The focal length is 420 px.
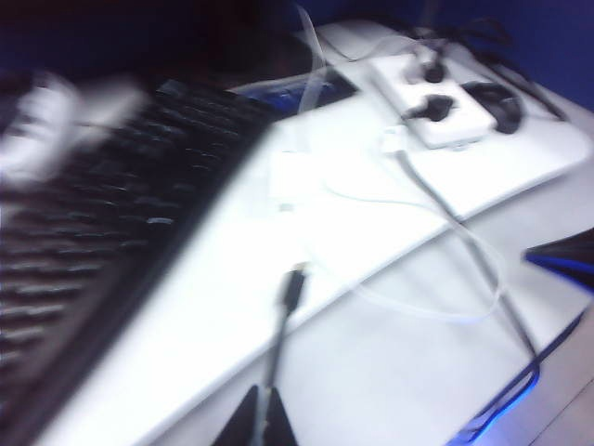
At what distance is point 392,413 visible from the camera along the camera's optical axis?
0.341 metres

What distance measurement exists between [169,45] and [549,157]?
0.516m

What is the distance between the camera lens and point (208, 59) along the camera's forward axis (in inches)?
22.27

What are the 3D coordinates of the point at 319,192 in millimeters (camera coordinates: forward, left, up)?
(440, -16, 33)

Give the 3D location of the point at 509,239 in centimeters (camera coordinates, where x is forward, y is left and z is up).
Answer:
(47.9, -23.1, -1.7)

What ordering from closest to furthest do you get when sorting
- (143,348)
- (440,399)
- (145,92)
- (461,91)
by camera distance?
1. (143,348)
2. (440,399)
3. (145,92)
4. (461,91)

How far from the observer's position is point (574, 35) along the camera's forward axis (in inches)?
26.17

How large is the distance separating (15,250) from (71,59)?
0.308 m

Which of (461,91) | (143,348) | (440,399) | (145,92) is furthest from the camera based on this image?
(461,91)

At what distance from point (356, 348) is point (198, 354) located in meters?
0.143

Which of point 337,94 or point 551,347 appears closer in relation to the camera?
point 551,347

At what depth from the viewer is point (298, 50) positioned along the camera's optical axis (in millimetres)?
635

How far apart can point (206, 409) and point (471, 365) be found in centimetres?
23.2

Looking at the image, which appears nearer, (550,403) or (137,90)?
(137,90)

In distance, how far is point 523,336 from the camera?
1.313 ft

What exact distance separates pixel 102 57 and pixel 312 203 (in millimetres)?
350

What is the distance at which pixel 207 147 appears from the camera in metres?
0.426

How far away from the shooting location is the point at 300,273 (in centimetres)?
34.9

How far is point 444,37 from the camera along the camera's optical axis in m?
0.744

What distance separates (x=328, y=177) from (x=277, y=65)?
22.5cm

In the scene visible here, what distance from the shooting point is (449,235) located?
48.3 cm

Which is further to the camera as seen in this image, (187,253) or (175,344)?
(187,253)

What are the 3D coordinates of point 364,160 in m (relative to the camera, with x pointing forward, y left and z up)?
(0.485, -0.069, 0.073)
